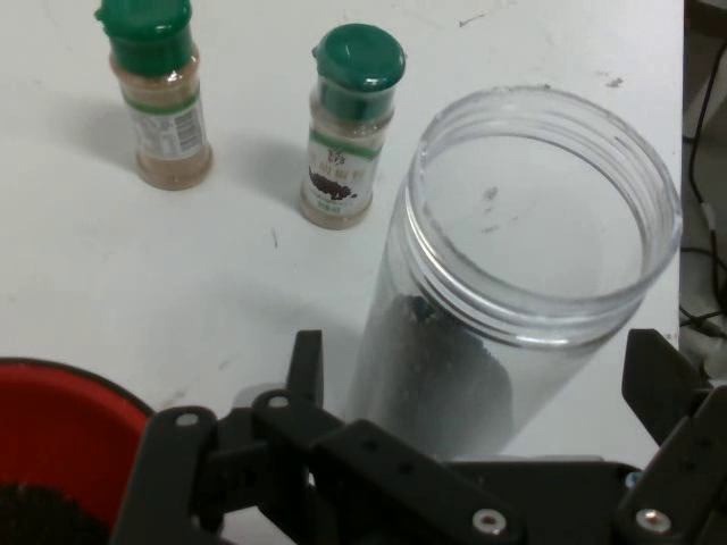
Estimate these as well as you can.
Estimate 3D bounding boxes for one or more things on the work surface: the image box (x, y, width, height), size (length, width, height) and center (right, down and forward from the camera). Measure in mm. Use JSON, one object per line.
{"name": "green-capped spice bottle", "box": [301, 24, 105, 205], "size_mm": [36, 35, 102], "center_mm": [-7, -61, 320]}

